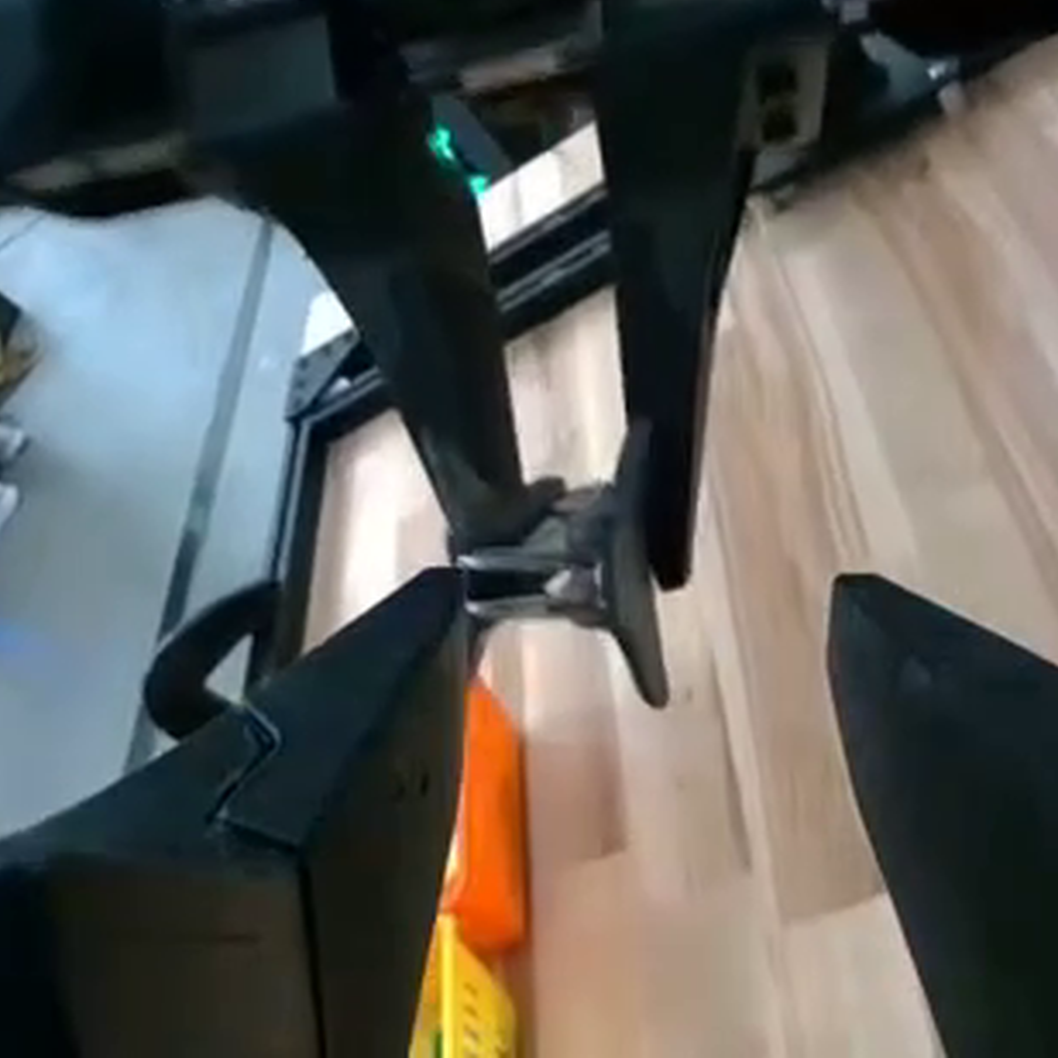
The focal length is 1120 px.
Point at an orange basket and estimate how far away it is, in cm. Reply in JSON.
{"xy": [482, 898], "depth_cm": 39.1}
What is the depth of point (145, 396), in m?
3.329
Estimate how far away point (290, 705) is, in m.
0.076
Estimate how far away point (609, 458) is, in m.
0.555
